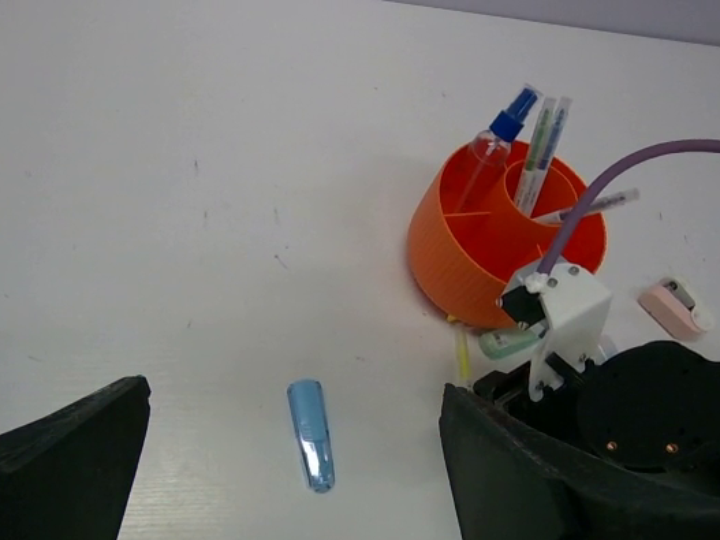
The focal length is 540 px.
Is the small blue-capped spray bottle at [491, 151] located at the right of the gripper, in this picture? Yes
